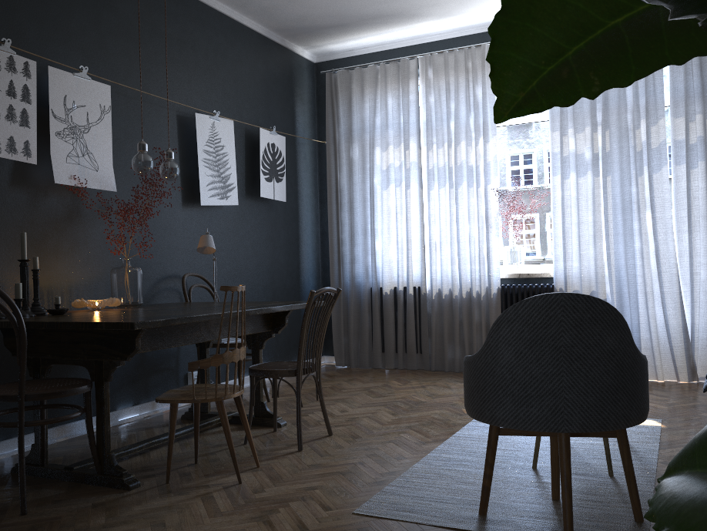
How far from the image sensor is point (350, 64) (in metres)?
6.53

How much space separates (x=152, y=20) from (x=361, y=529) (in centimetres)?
369

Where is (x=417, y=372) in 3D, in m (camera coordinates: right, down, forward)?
(0.56, 0.93, 5.93)

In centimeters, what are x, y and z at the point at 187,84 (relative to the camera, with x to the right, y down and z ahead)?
(-120, -131, 492)

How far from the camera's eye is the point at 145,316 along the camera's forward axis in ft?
9.89

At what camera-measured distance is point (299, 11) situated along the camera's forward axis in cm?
549

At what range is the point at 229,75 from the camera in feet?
17.7

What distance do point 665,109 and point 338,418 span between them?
3682 millimetres

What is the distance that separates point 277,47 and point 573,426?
479cm

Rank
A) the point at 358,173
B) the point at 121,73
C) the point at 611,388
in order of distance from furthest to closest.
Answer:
the point at 358,173 → the point at 121,73 → the point at 611,388

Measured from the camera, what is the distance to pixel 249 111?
18.5 ft

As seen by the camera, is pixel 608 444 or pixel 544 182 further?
pixel 544 182

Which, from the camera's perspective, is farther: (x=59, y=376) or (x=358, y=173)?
(x=358, y=173)

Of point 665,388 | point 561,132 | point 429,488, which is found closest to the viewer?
point 429,488

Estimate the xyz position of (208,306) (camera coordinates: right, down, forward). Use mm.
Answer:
(-813, 229, 3812)

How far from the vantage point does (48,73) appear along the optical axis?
3.82 meters

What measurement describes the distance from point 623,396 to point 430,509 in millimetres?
824

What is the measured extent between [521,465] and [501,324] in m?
1.09

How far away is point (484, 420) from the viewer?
93.9 inches

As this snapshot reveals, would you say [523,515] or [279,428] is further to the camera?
[279,428]

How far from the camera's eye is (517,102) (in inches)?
20.3

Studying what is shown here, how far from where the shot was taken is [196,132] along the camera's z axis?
4.85 meters

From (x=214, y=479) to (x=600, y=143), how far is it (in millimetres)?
3996
